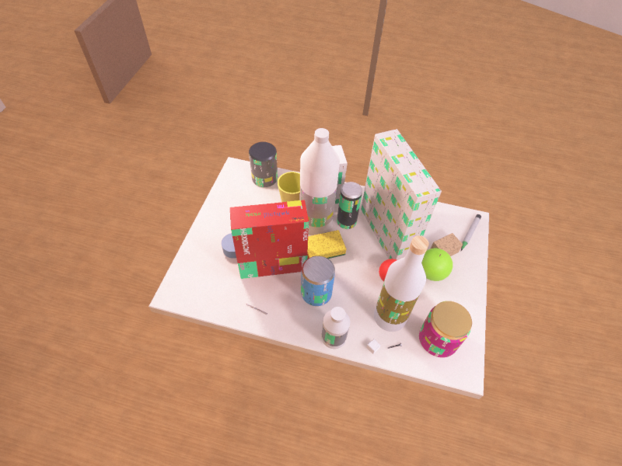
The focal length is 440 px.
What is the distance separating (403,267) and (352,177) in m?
1.604

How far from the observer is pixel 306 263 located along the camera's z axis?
3.176 feet

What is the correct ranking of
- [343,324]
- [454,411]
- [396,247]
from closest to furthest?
[343,324] < [396,247] < [454,411]

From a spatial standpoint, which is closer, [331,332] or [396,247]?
[331,332]

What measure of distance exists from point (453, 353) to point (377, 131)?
6.110ft

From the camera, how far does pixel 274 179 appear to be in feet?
4.038

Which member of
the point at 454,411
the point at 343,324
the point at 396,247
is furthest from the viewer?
the point at 454,411

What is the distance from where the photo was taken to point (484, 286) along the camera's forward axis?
1.074m

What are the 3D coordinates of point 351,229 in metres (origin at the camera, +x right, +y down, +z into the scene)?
(0.106, -0.009, 1.164)

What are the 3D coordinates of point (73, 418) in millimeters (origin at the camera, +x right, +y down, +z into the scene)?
(-880, 687, 1635)

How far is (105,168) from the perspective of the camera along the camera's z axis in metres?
2.372

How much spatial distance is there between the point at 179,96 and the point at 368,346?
2.301 metres

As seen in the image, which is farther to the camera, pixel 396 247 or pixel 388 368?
pixel 396 247

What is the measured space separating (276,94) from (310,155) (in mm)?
1985

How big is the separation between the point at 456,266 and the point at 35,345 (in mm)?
1679

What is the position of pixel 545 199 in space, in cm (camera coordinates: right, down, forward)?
(124.3, -17.9, 233.9)

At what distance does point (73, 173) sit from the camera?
234.6 centimetres

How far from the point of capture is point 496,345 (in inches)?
72.89

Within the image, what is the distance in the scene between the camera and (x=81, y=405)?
166.3 centimetres

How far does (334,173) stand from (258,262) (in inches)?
10.60

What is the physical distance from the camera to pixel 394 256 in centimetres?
107.2

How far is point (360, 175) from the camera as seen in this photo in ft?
7.879
